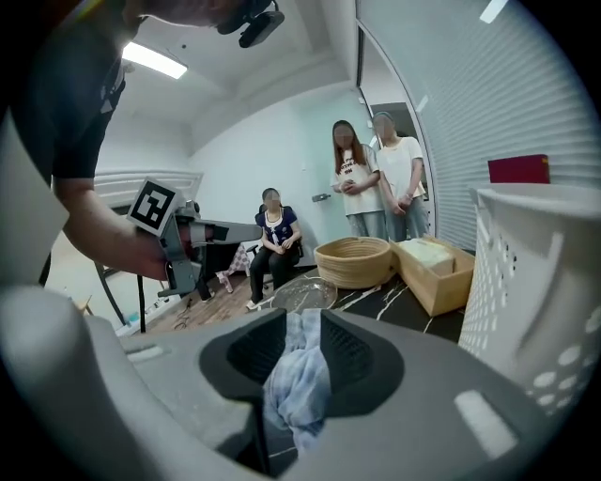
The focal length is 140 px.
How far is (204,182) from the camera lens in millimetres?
2289

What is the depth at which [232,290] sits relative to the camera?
6.548 ft

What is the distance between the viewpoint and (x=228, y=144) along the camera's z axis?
76.75 inches

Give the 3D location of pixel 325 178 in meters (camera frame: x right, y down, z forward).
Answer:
(0.295, -0.766, 1.684)

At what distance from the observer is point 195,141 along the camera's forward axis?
2.147 meters

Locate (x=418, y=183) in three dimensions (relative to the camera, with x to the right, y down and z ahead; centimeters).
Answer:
(86.1, -41.7, 83.3)

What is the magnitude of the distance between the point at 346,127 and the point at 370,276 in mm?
1398

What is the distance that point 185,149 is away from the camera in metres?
2.208

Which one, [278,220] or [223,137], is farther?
[223,137]

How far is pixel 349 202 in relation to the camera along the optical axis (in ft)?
4.223

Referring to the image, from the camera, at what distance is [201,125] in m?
2.034

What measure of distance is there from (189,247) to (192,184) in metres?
3.281

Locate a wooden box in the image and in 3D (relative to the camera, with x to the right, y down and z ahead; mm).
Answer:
[431, 275], at (212, 59, 180)

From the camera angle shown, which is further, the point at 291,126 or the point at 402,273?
the point at 291,126

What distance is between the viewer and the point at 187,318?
145.4cm

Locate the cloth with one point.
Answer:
(296,377)

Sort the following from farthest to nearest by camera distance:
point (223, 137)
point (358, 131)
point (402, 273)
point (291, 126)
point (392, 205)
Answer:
1. point (223, 137)
2. point (291, 126)
3. point (358, 131)
4. point (392, 205)
5. point (402, 273)

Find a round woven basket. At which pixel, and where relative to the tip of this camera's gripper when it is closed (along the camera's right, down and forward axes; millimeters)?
(356, 262), offset (125, -4, 187)

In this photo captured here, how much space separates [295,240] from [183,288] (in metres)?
1.428

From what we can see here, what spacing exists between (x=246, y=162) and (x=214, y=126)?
1.189 metres
